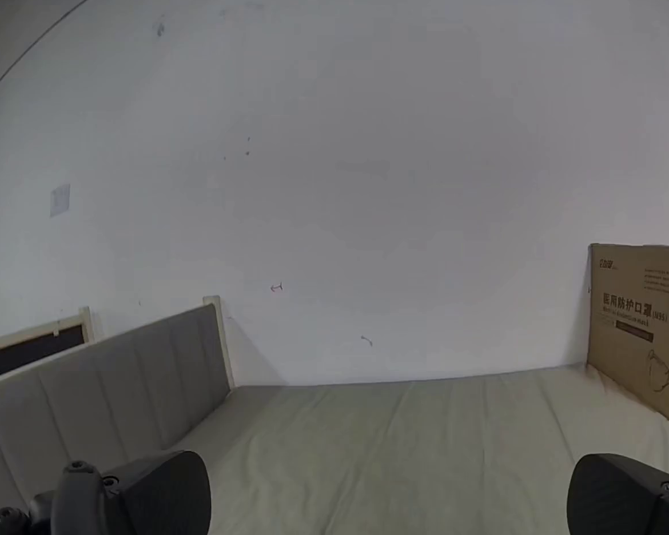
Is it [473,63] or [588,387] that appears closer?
[588,387]

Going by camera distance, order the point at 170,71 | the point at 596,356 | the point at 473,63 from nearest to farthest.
the point at 596,356 < the point at 473,63 < the point at 170,71

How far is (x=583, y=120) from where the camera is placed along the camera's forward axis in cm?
98.2

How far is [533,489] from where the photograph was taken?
454 millimetres

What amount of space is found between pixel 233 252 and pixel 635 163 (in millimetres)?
1744

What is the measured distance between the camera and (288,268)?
1231 millimetres

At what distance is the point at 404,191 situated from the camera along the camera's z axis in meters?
1.140

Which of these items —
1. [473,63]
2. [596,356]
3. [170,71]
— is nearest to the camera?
[596,356]

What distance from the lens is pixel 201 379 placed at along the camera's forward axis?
3.444 feet

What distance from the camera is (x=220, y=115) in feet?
4.081

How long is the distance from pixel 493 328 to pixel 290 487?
0.903 metres

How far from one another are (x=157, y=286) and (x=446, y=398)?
127.3cm

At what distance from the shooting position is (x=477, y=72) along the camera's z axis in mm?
1060

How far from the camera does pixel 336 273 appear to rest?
3.937ft

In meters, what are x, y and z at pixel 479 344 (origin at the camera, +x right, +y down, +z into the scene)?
(0.543, 0.288, 1.115)

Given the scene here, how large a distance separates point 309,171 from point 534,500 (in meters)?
1.209

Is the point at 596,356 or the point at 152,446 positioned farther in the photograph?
the point at 596,356

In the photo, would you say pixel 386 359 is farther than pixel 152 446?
Yes

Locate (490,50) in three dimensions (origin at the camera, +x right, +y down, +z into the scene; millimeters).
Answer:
(589, -919, 1042)

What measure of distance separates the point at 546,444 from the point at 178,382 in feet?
3.487

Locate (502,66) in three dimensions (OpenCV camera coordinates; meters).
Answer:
(0.633, -0.842, 1.038)

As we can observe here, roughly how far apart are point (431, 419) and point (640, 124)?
5.064 ft

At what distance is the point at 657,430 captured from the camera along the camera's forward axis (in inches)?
18.40
